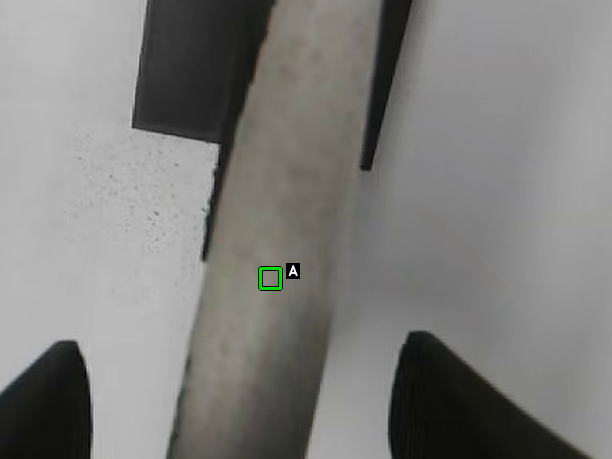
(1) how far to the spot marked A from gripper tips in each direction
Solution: Right: 0.3cm, up: 3.7cm and back: 2.7cm
